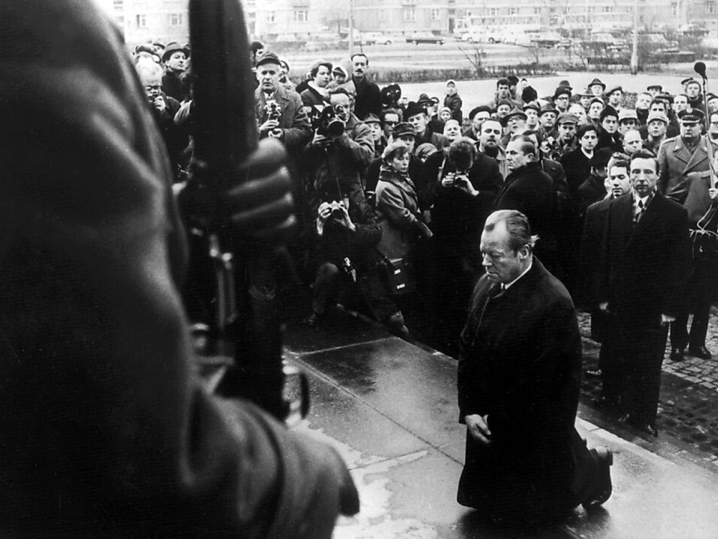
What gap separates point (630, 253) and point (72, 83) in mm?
5515

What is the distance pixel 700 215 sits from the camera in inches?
292

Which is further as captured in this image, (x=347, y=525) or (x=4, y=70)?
(x=347, y=525)

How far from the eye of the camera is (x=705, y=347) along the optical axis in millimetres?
7232

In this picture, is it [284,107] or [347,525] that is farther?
[284,107]

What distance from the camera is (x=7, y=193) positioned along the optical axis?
63 cm

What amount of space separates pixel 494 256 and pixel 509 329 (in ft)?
1.00

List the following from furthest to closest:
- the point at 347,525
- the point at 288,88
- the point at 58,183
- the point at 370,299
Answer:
1. the point at 370,299
2. the point at 288,88
3. the point at 347,525
4. the point at 58,183

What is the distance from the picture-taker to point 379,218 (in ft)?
22.1

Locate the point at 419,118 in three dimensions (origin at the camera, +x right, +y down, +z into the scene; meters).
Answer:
(0.54, -1.36, 8.54)

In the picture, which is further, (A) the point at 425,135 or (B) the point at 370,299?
(A) the point at 425,135

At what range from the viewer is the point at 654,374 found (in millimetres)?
5631

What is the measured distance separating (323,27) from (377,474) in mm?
2278

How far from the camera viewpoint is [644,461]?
4483 millimetres

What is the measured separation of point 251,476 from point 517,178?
565 cm

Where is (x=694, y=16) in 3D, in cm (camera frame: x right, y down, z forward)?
(306, -231, 860)

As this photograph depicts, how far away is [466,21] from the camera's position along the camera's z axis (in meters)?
6.71

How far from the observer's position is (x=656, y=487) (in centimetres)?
419

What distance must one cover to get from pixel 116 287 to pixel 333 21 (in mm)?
2105

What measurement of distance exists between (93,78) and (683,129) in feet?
27.8

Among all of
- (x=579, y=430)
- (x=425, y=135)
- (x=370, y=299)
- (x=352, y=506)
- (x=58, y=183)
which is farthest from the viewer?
(x=425, y=135)

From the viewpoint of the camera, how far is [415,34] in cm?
512

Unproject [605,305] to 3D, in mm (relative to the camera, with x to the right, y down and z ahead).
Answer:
(1579, 233, 6049)
